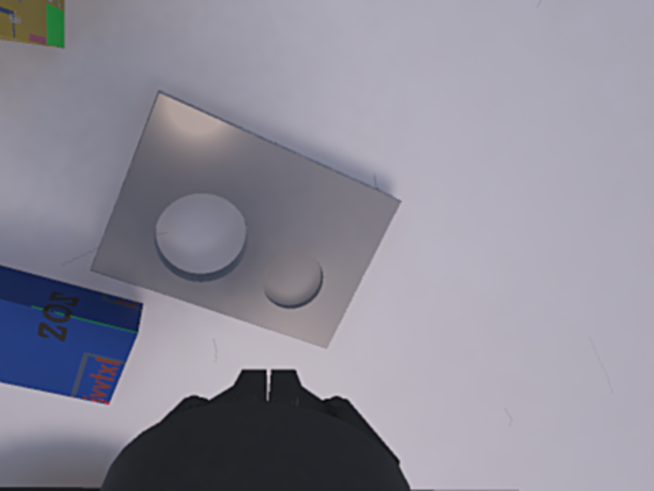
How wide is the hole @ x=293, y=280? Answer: approximately 23 mm
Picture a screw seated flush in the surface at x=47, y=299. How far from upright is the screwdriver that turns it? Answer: approximately 90°
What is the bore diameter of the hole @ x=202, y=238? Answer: approximately 33 mm
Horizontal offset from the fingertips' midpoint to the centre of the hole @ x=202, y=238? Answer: approximately 44 mm
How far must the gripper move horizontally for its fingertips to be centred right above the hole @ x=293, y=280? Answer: approximately 26 mm
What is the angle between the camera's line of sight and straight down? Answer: approximately 23°
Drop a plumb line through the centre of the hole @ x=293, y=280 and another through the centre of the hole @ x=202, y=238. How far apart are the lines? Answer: approximately 37 mm
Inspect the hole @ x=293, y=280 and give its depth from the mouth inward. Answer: approximately 3 mm
